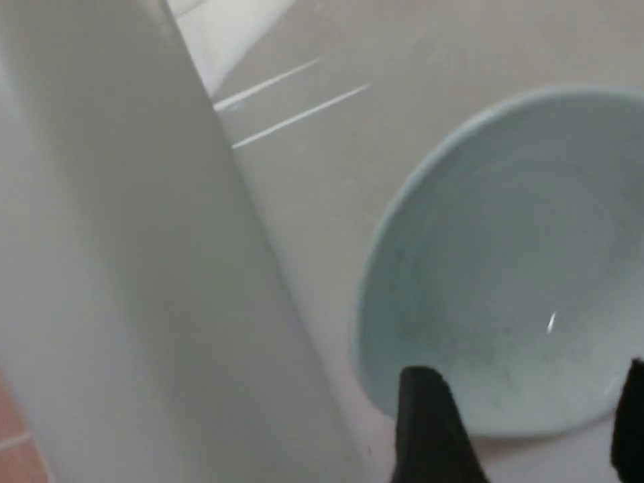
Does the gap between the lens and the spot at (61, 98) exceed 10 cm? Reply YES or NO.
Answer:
YES
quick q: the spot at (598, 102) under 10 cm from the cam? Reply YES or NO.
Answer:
NO
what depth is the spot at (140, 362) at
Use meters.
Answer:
0.116 m
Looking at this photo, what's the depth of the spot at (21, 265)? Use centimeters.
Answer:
11.3 cm
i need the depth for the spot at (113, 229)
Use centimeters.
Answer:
12.1 cm
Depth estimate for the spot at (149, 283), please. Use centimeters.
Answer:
12.6 cm
